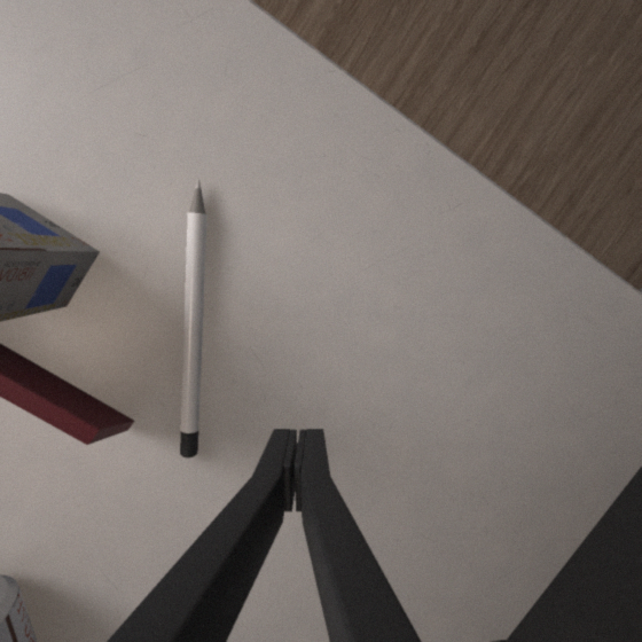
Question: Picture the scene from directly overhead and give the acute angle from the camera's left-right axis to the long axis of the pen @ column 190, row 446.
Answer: ~85°.

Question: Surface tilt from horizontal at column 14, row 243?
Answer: ~90°.

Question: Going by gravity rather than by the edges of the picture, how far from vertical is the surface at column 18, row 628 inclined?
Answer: ~10°.

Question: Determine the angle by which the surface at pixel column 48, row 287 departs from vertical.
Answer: ~0°.

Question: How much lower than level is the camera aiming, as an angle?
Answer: ~80°.

